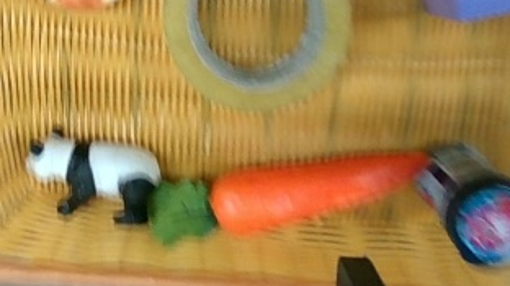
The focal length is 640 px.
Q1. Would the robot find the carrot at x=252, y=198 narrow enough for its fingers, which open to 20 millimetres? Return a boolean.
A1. false

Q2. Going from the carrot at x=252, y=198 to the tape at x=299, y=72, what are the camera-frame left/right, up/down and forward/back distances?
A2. right by 26 millimetres, up by 82 millimetres, back by 28 millimetres

